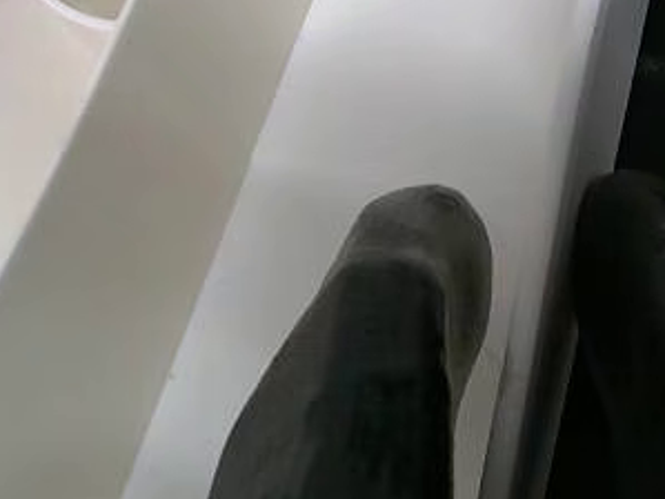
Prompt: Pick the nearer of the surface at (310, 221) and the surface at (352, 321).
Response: surface at (352, 321)

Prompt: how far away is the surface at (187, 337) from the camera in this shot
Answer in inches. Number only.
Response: 5.5

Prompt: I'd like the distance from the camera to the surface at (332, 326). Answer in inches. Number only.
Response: 2.8

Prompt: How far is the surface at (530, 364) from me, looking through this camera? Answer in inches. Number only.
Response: 3.3

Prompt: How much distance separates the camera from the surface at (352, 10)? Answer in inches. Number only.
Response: 6.2

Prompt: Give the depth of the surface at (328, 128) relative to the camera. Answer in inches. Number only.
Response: 5.8

